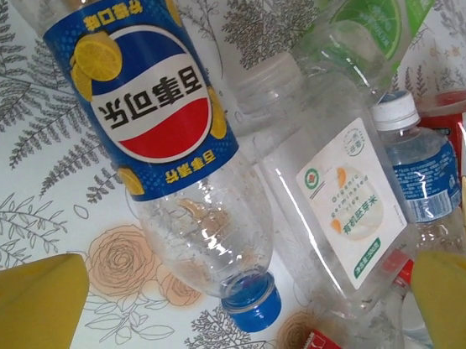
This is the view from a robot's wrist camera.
Sweeping the lime-green-labelled bottle at (x=374, y=18) farther from the Pepsi bottle at (x=152, y=101): fingers go on which side of the lime-green-labelled bottle at (x=374, y=18), left or right, in the camera view?
Answer: left
If this photo were flipped horizontally, which side would the Pepsi bottle at (x=152, y=101) be on, right or left?
Answer: right
If you ran np.fliplr on the photo, which side would the lime-green-labelled bottle at (x=374, y=18) appear on, right or left?
Answer: left
Would `dist(the Pepsi bottle at (x=152, y=101)) < dist(the white-labelled bottle at (x=353, y=198))` evaluate to true, with dist measured from the camera?
Answer: yes
To get farther from the white-labelled bottle at (x=353, y=198), which way should the gripper slide sideways in the camera's view, right or left?
Answer: left
With respect to the white-labelled bottle at (x=353, y=198), does a leftward slide of the gripper in the camera image move it away from it or toward it?
Answer: away from it
